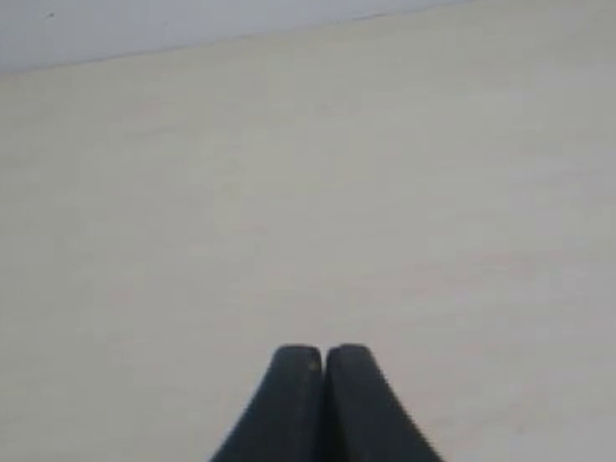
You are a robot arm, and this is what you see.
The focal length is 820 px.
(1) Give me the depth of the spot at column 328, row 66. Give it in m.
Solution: around 0.612 metres
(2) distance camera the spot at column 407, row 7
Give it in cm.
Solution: around 67.1 centimetres
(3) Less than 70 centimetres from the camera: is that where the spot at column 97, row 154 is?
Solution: yep
